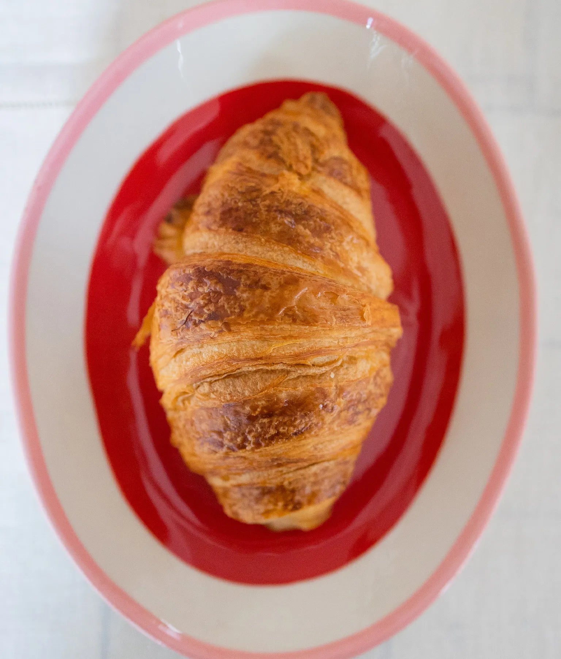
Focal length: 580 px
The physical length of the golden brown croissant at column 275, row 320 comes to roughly 14.2cm.
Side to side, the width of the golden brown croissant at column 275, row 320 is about 8.5cm.
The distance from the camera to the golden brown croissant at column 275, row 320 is 18.4cm.
